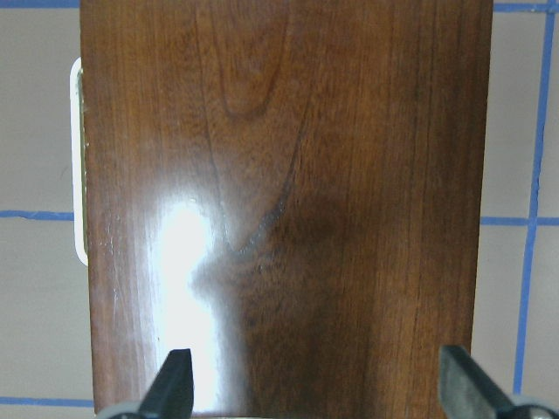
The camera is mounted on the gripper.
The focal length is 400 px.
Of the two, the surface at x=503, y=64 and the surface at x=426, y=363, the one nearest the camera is the surface at x=426, y=363.
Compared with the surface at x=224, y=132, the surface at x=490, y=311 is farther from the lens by 0.23 meters.
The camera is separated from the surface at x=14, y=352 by 0.50 meters.
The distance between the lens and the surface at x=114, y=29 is 0.25 meters.
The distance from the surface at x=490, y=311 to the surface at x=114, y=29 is 0.49 meters.
